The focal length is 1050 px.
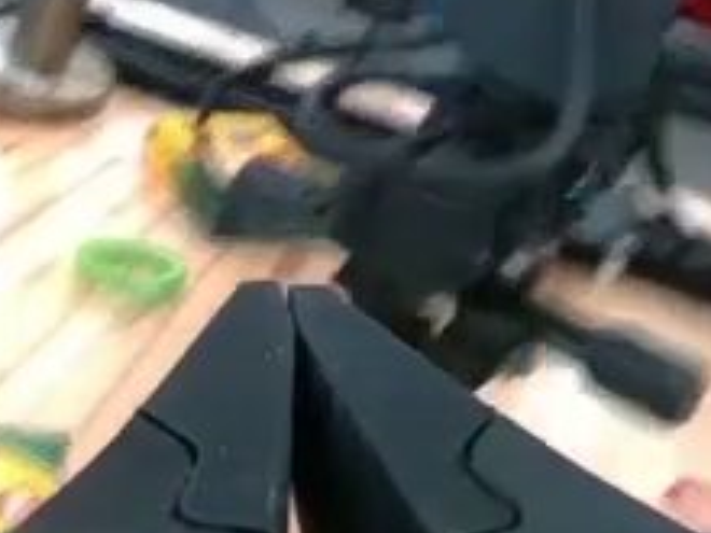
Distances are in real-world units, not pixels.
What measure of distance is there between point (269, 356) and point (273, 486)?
2.1 centimetres

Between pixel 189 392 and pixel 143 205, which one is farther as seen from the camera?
pixel 143 205

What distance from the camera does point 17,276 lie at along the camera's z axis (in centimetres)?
45.8

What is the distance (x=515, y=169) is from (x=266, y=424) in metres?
0.275

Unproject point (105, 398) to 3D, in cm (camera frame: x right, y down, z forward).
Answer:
(-9.9, 5.2, 40.9)

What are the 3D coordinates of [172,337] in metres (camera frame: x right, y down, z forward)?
(-0.081, 0.031, 0.457)

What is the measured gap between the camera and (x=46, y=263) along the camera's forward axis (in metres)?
0.476

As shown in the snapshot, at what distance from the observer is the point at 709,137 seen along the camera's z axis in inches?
150.93

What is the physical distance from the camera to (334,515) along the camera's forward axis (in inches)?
3.33

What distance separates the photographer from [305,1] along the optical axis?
3.515 m

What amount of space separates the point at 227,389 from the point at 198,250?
45.3 cm

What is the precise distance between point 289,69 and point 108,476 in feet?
2.279

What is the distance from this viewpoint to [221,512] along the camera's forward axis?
6.3 centimetres

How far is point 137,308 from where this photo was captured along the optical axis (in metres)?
0.468

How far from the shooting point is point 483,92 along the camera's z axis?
370 millimetres

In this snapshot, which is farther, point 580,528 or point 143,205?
point 143,205

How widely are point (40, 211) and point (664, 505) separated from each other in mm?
314

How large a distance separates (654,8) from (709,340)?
12.69 inches

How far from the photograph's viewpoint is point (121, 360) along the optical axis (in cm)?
43.2

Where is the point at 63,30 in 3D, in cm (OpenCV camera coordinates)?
(-17.5, -14.1, 60.1)
